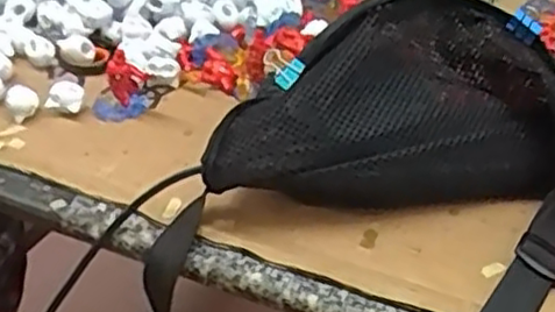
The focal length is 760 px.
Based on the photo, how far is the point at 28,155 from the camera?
0.562 m

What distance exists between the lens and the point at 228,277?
1.516 feet

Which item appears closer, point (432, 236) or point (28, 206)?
point (432, 236)

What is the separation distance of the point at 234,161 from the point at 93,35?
0.894 feet

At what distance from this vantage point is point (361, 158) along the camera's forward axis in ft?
1.479

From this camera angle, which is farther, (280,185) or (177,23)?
(177,23)

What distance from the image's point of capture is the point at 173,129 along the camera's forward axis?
1.894 feet

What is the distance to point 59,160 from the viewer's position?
0.553 metres

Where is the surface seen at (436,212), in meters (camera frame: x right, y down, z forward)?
(0.102, 0.036, 0.481)

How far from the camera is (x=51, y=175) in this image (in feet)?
1.770

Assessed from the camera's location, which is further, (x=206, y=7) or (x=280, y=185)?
(x=206, y=7)

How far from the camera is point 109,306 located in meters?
1.089

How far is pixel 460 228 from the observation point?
468mm

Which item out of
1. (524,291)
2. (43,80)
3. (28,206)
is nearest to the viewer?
(524,291)

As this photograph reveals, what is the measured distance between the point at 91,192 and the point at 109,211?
0.019m

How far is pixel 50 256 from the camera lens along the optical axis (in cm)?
131.2

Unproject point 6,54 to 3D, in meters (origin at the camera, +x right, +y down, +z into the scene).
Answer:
(-0.217, -0.081, 0.658)

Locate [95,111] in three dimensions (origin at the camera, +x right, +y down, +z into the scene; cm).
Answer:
(-13.4, -3.2, 59.4)

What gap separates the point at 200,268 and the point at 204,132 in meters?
0.134

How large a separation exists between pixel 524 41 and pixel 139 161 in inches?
10.62

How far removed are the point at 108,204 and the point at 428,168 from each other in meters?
0.209

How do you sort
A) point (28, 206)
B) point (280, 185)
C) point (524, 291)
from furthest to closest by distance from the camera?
point (28, 206) > point (280, 185) > point (524, 291)

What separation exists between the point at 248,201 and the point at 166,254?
0.061m
